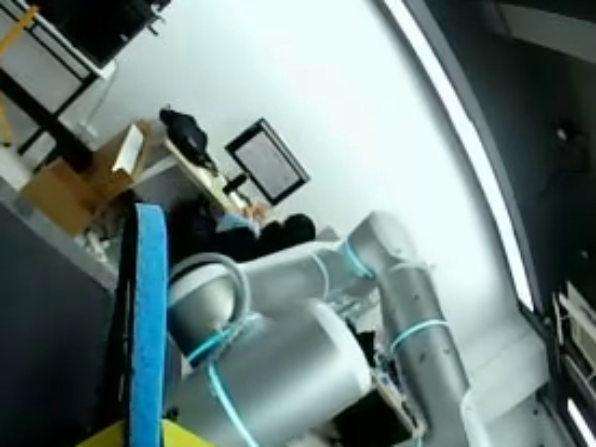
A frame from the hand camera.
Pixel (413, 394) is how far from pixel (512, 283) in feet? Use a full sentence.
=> The Euclidean distance from pixel (512, 283) to pixel (413, 394) measures 15 feet.
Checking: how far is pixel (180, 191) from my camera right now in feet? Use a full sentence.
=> Measured from the camera, pixel (180, 191) is 11 feet away.
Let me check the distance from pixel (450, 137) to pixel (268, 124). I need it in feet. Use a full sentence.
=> Pixel (450, 137) and pixel (268, 124) sit about 5 feet from each other.
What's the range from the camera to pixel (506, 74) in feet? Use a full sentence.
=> Looking through the camera, pixel (506, 74) is about 10 feet away.
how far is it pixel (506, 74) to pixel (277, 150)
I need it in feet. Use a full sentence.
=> From pixel (506, 74) to pixel (277, 150) it is 6 feet.
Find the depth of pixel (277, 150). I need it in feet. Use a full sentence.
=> Pixel (277, 150) appears at a camera distance of 11 feet.
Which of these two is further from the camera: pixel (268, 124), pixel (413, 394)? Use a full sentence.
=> For pixel (268, 124) versus pixel (413, 394), the deeper object is pixel (268, 124).
